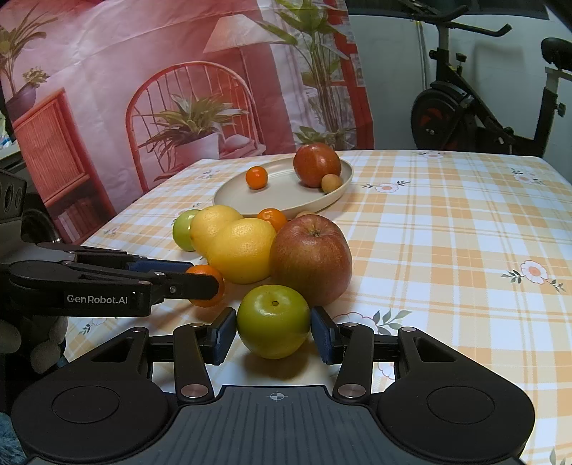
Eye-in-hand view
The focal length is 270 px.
<question>farther from camera: the spot at (248, 53) or the green fruit at (274, 320)?</question>
<answer>The spot at (248, 53)</answer>
<question>Let me know the depth of the spot at (320, 38).</question>
<answer>About 0.736m</answer>
<question>Depth order question: does the spot at (259, 97) come after the spot at (51, 197) going away from the camera?</question>
<answer>Yes</answer>
